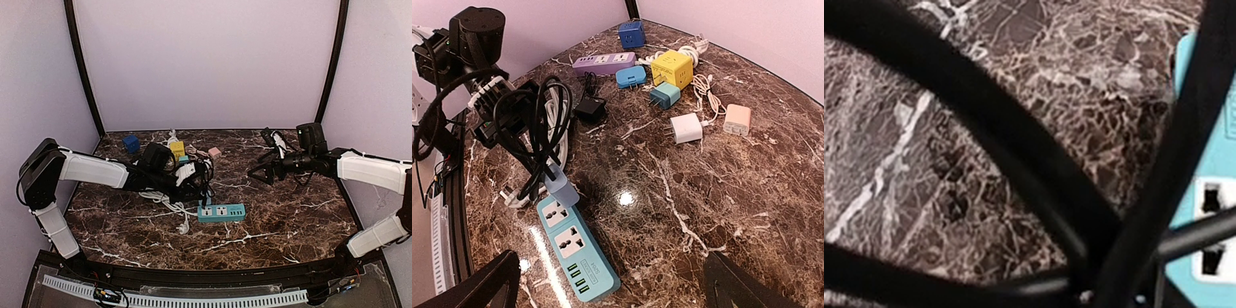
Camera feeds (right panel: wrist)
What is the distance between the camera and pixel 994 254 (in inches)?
7.53

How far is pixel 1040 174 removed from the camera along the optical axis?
0.062 metres

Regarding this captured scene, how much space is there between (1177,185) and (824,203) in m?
0.182

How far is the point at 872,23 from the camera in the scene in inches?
1.80

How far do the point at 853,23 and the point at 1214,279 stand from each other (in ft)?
0.412

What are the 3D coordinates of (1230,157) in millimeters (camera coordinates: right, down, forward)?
(62, 1, 163)

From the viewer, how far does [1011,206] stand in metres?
0.200

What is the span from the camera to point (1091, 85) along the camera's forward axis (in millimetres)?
224

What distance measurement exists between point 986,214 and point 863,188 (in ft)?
0.175

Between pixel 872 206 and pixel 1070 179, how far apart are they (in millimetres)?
160

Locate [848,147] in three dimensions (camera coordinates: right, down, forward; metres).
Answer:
(-0.077, -0.003, 0.225)

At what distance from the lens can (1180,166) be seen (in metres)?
0.062

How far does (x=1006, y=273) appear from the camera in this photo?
0.187m

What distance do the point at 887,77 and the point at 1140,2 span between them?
121 mm

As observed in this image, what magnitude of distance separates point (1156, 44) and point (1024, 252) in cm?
10.8

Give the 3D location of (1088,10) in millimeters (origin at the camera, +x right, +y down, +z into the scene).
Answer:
(26, -66, 246)

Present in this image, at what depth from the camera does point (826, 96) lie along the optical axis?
0.243 meters

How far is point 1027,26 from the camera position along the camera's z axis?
0.806 ft
